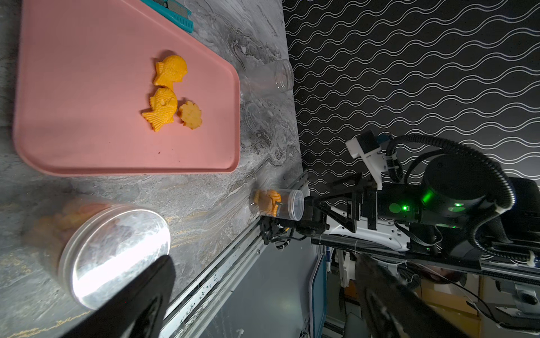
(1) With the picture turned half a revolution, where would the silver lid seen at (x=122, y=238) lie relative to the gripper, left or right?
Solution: right
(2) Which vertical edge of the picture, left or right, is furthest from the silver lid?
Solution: right
